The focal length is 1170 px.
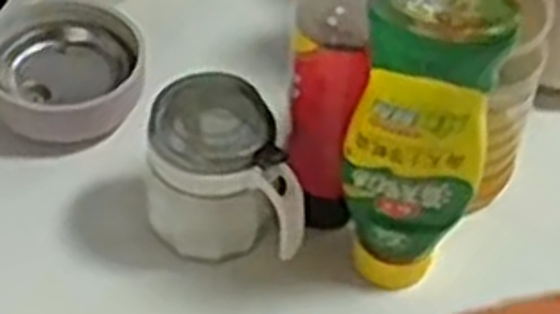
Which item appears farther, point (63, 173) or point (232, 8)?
point (232, 8)

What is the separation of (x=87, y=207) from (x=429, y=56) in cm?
28.7

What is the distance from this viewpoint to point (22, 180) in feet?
2.678

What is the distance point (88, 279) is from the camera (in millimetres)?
775

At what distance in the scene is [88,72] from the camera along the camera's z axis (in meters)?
0.866

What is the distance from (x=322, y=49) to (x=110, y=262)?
21.1 cm

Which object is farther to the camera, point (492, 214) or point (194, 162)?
point (492, 214)

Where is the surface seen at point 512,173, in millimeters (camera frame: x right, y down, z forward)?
(164, 11, 838)

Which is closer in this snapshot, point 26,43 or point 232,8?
point 26,43

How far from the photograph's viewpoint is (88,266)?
0.779 metres

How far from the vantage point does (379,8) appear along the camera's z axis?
0.623 meters

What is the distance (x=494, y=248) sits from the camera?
2.687 feet

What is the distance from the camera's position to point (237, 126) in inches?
30.36

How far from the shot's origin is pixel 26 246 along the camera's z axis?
0.782m

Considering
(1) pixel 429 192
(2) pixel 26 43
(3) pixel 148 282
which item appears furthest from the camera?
(2) pixel 26 43

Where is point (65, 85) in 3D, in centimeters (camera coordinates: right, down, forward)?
(-16.0, -5.3, 86.4)

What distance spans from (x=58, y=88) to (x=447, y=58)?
348 mm

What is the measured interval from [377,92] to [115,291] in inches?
9.27

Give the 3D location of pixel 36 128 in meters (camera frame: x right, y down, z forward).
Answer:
(-0.176, -0.021, 0.840)

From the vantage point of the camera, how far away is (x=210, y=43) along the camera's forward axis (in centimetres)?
96.6

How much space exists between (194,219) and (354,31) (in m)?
0.173

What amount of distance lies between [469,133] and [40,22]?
1.176 feet

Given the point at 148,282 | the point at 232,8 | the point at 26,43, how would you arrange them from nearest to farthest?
the point at 148,282, the point at 26,43, the point at 232,8
